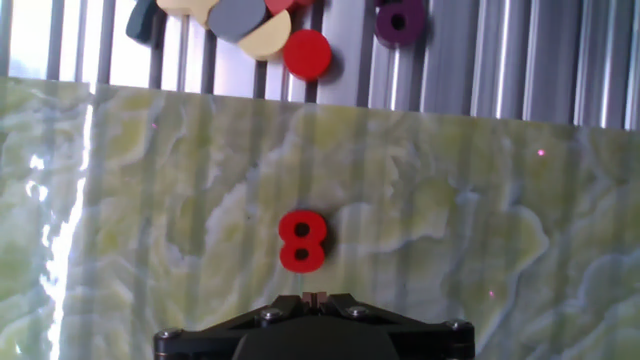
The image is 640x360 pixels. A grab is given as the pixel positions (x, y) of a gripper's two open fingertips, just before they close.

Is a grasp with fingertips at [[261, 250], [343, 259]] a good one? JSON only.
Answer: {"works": true}

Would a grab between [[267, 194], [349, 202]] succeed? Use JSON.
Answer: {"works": false, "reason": "slips"}

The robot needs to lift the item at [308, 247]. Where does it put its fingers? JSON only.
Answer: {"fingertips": [[265, 240], [341, 240]]}

